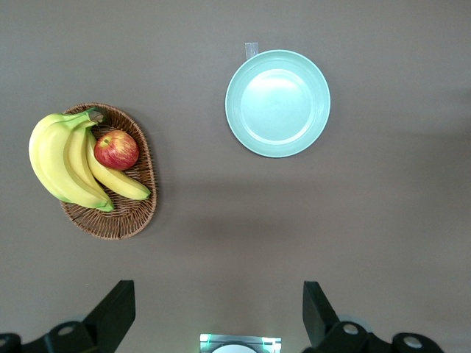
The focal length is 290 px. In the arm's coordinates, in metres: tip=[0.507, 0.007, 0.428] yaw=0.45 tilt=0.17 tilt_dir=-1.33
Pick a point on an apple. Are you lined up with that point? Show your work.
Apple: pixel (116, 150)
Where the gripper would land: (239, 157)
Offset right in the image: about -0.218 m
Offset up in the image: about 0.031 m
Image right, in the arm's axes = (cos(yaw), sin(yaw)) = (cos(0.45), sin(0.45)) = (0.900, 0.435)
Image up, in the arm's axes = (-sin(yaw), cos(yaw)) = (-0.435, 0.900)
Move = offset right * image right + offset up * image up = -0.218 * (0.900, 0.435) + 0.031 * (-0.435, 0.900) = (-0.210, -0.067) m
Target = tip + move = (0.507, 0.007) + (-0.210, -0.067) = (0.297, -0.060) m
Distance to move = sqrt((-0.210)^2 + (-0.067)^2) = 0.220 m
Lined up (within 0.02 m)? 0.220 >= 0.02, so no
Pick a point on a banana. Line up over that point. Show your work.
Banana: pixel (113, 179)
Where the gripper would land: (239, 157)
Offset right in the image: about -0.240 m
Offset up in the image: about -0.028 m
Image right, in the arm's axes = (cos(yaw), sin(yaw)) = (cos(0.45), sin(0.45)) = (0.900, 0.435)
Image up, in the arm's axes = (-sin(yaw), cos(yaw)) = (-0.435, 0.900)
Move = offset right * image right + offset up * image up = -0.240 * (0.900, 0.435) + (-0.028) * (-0.435, 0.900) = (-0.204, -0.130) m
Target = tip + move = (0.507, 0.007) + (-0.204, -0.130) = (0.303, -0.123) m
Distance to move = sqrt((-0.204)^2 + (-0.130)^2) = 0.242 m
Already lined up (within 0.02 m)? 0.242 >= 0.02, so no
